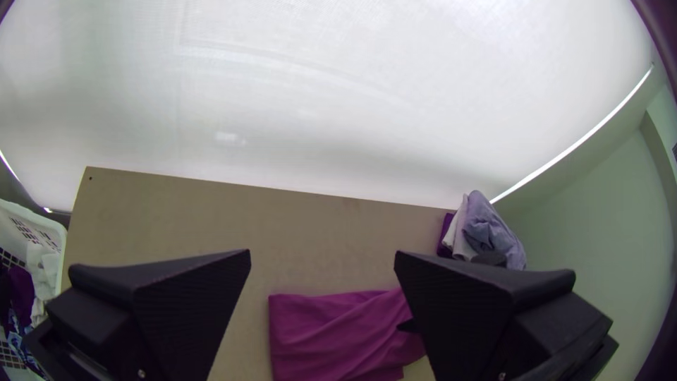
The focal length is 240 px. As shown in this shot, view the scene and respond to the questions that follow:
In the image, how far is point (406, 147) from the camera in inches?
20.40

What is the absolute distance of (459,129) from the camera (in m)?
0.48

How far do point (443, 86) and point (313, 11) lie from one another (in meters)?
0.27

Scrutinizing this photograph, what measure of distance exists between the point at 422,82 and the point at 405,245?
377mm

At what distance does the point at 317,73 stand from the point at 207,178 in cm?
33.7

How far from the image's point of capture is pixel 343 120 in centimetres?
42.9

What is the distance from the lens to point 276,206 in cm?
46.9

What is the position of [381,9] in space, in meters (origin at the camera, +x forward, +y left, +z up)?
(0.242, -0.078, 0.242)

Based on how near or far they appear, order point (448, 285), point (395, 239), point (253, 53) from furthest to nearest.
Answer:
point (395, 239)
point (253, 53)
point (448, 285)

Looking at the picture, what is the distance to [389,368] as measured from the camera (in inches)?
15.01

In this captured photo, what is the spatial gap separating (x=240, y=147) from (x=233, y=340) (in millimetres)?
347

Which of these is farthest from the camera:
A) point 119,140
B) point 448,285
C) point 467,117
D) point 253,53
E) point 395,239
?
point 395,239

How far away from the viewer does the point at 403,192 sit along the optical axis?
698mm

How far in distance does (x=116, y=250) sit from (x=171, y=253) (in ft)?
0.35

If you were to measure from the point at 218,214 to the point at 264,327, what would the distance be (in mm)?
213

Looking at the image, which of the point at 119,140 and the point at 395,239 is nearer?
the point at 119,140

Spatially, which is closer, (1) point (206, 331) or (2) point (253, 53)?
(1) point (206, 331)

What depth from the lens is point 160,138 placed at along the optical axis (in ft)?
1.24

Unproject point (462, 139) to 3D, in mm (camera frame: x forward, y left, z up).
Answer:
(517, -348, 138)

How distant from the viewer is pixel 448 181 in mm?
691

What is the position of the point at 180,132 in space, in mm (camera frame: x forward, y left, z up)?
(382, 257, 114)

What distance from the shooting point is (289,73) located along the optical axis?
324mm

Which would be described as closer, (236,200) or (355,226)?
(236,200)
